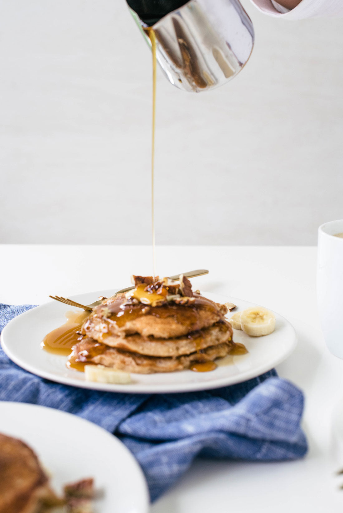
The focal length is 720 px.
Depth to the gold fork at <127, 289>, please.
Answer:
The camera is 775 millimeters from the gold fork at <127, 289>.
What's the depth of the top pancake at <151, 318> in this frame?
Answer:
About 613 millimeters from the camera.
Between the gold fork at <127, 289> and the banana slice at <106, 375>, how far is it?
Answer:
They're about 225 millimeters apart.
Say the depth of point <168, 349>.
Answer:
It's roughly 601 millimeters from the lens.
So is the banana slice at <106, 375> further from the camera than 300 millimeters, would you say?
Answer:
Yes.
